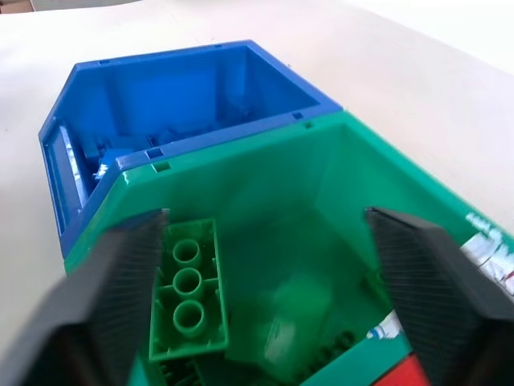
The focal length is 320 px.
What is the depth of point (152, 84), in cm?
24.8
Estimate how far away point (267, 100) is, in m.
0.268
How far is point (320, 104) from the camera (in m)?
0.211
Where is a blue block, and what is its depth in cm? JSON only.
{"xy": [182, 100], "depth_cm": 26.8}
